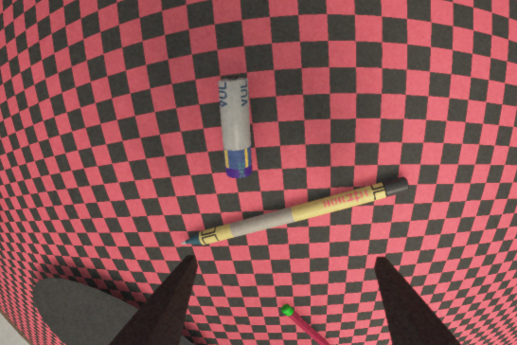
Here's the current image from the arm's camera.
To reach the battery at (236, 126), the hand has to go left.
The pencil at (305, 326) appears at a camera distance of 9 in.
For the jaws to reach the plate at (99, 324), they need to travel 9 in left, 6 in down and 2 in forward.
